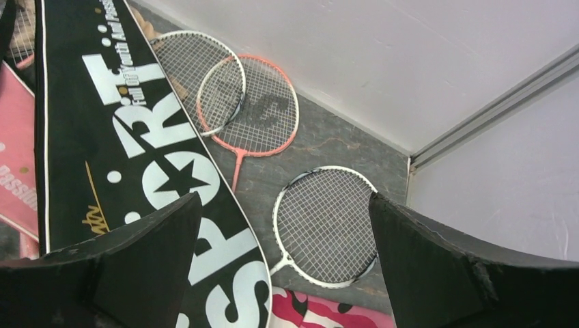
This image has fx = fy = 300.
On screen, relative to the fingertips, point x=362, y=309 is lower.
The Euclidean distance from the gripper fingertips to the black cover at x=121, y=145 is 0.34 meters.
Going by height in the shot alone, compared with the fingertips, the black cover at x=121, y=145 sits higher.
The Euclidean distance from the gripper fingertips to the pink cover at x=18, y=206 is 0.37 meters.
